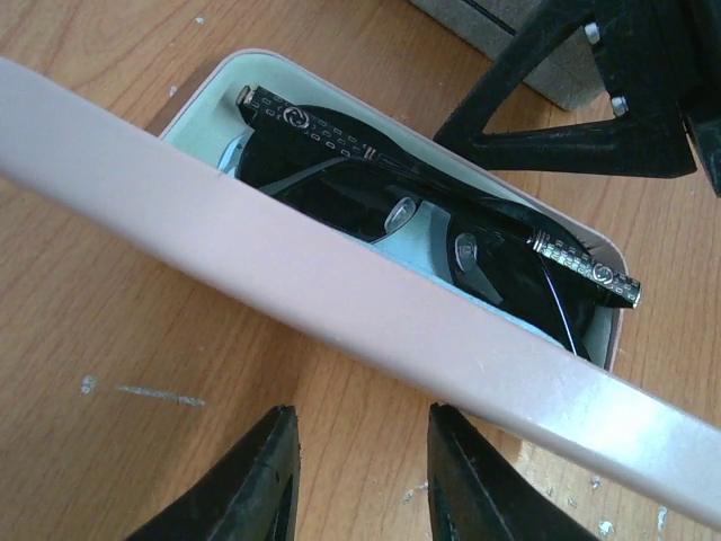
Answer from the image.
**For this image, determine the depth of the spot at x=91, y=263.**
5.1 inches

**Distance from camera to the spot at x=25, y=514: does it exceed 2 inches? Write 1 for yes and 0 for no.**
1

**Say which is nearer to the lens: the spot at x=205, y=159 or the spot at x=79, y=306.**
the spot at x=79, y=306

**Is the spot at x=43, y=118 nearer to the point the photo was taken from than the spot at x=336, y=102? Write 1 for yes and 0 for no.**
1

